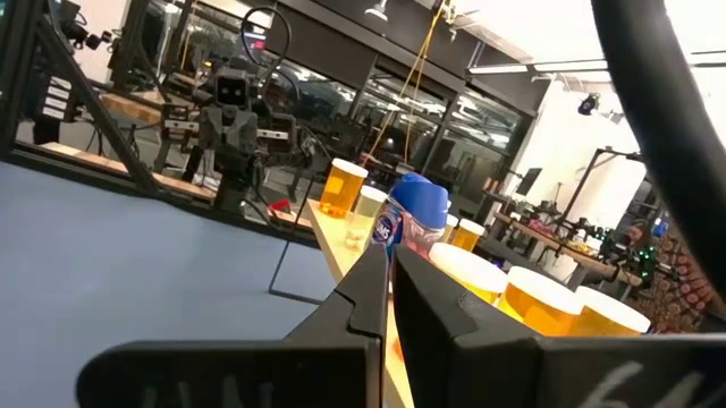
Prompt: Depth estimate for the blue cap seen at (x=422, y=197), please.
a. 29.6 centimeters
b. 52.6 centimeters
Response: a. 29.6 centimeters

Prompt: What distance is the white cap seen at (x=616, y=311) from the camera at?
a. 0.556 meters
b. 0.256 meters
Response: b. 0.256 meters

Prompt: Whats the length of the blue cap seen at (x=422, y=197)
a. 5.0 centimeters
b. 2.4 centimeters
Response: a. 5.0 centimeters

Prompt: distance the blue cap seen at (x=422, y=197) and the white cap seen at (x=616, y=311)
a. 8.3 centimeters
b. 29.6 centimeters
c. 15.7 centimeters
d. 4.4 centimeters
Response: c. 15.7 centimeters

